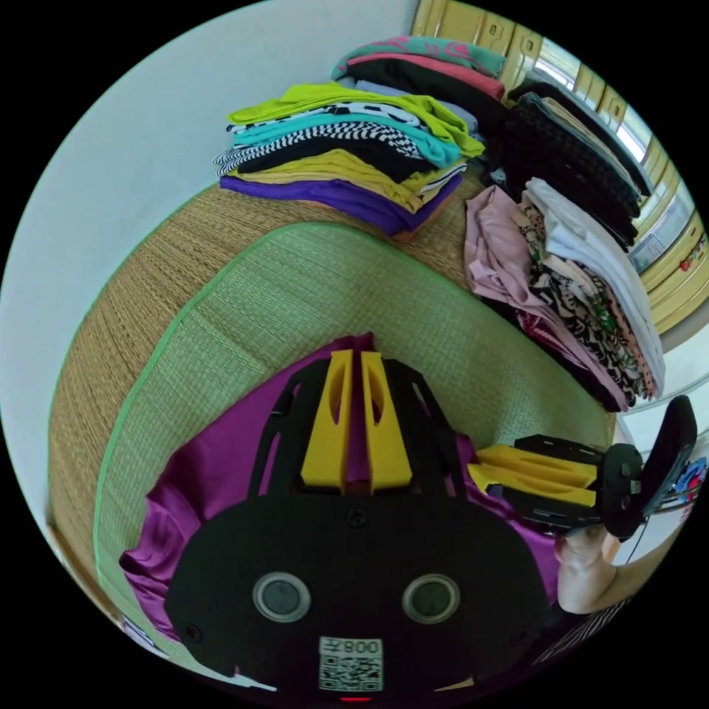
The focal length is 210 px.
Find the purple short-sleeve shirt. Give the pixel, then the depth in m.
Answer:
[214,473], 0.145 m

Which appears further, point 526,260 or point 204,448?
point 526,260

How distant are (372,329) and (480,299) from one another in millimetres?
149

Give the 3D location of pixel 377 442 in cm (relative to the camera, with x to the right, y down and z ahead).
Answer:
(0.8, 3.0, 7.4)

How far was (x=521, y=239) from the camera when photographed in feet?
0.722

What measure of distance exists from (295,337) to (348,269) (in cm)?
9.8

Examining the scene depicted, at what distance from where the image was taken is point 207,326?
0.184 m

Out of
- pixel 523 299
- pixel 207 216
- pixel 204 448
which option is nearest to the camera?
pixel 204 448

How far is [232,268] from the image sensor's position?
8.16 inches

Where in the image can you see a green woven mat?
[295,295]

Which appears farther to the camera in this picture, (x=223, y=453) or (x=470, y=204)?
(x=470, y=204)

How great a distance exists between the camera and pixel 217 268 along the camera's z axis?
207mm

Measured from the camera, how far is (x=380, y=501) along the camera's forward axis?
51 mm

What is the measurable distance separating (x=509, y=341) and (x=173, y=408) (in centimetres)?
38.5

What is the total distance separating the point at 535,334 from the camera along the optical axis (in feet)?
0.687

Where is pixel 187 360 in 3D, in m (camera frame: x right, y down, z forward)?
(-0.175, -0.002, 0.173)

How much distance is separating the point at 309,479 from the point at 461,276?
27.5 cm

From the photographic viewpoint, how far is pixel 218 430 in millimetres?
155

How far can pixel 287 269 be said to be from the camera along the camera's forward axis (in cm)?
21.2
